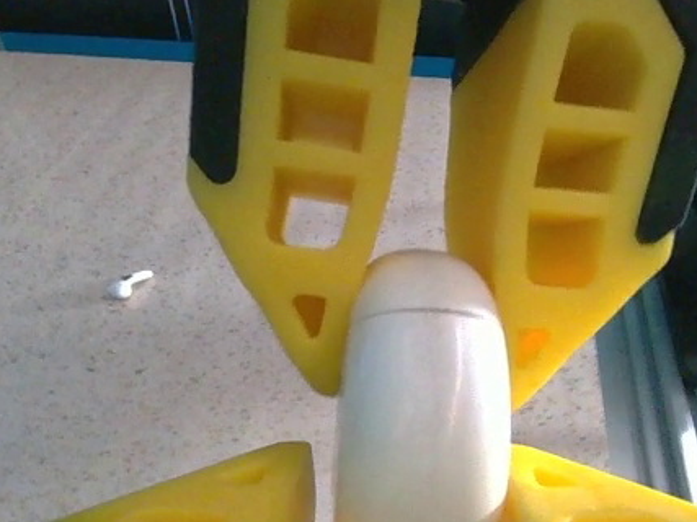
Input: Compute the depth of the spot at pixel (257, 384) in camera coordinates.
Output: about 40.2 centimetres
Input: depth from camera for the spot at pixel (511, 12)
Output: about 8.7 centimetres
Input: Find the depth of the spot at pixel (408, 418).
Output: about 7.0 centimetres
Input: So is the spot at pixel (136, 464) further from the camera than 20 centimetres, would you say? True or false?
Output: true
Input: Give me the direct distance from the spot at pixel (257, 384) to the spot at pixel (648, 43).
Output: about 35.6 centimetres
Input: What distance is the spot at pixel (62, 436) from the camera at?
Output: about 38.4 centimetres
Input: how far the spot at pixel (511, 12) from the spot at pixel (136, 464)
Output: about 35.0 centimetres
